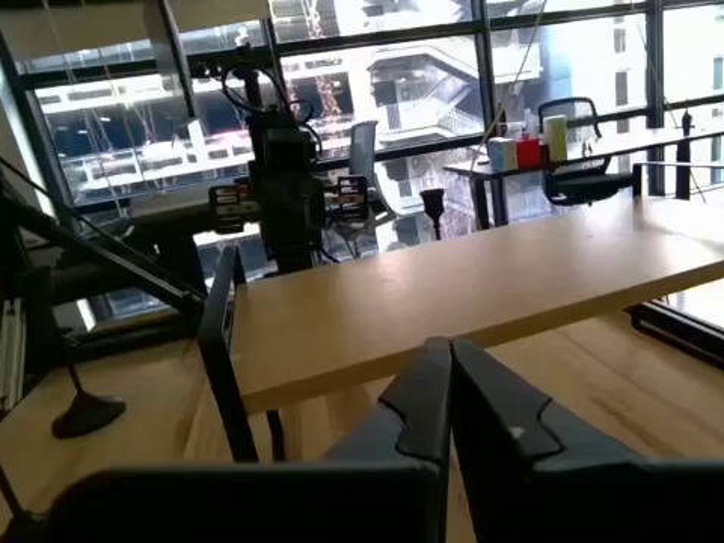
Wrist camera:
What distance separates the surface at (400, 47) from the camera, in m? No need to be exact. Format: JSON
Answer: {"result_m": 3.7}
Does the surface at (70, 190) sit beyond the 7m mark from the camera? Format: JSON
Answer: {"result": false}
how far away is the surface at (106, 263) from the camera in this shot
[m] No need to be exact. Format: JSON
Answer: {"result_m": 0.7}
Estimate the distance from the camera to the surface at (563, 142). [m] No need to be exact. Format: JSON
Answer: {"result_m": 2.3}
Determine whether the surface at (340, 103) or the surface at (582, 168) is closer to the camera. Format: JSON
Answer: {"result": "surface at (582, 168)"}
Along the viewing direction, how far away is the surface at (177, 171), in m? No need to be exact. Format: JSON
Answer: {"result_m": 3.7}
